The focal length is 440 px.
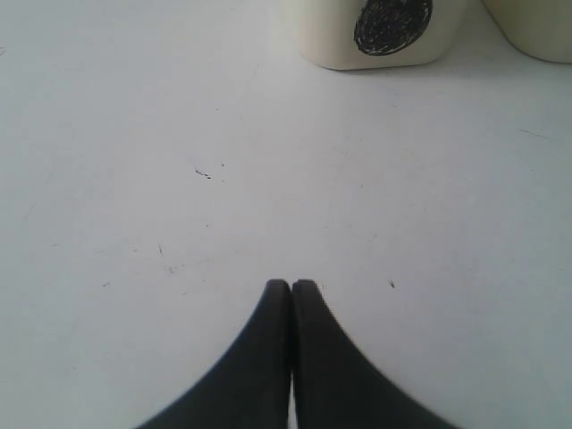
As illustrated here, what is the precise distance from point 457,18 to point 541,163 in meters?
0.143

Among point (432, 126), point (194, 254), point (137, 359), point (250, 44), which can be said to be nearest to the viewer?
point (137, 359)

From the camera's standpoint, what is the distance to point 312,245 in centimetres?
26.6

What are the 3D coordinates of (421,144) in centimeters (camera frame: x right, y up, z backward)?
(10.7, 3.9, -34.3)

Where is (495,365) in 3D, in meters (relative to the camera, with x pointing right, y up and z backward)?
(0.105, -0.084, -0.220)

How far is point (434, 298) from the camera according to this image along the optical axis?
245mm

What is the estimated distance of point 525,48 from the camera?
434 millimetres

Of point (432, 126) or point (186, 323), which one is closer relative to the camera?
point (186, 323)

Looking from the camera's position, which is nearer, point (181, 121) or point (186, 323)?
point (186, 323)

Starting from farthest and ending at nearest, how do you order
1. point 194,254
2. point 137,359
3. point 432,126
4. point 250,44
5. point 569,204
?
1. point 250,44
2. point 432,126
3. point 569,204
4. point 194,254
5. point 137,359

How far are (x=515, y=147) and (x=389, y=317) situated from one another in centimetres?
19.6

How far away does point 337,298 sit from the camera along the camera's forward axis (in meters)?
0.242

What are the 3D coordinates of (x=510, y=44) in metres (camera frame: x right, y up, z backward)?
(0.236, 0.157, -0.463)

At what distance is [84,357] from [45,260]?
0.067 meters

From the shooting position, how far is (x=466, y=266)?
0.262m

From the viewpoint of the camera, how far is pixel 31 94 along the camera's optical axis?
36.0cm

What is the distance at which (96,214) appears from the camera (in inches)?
10.81

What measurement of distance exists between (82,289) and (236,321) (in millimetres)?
85

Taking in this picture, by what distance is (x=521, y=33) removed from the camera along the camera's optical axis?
428 millimetres

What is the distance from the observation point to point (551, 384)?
21.5 centimetres

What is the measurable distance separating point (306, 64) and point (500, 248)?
0.236m

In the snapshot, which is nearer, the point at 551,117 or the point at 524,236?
the point at 524,236

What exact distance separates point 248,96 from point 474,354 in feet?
0.846
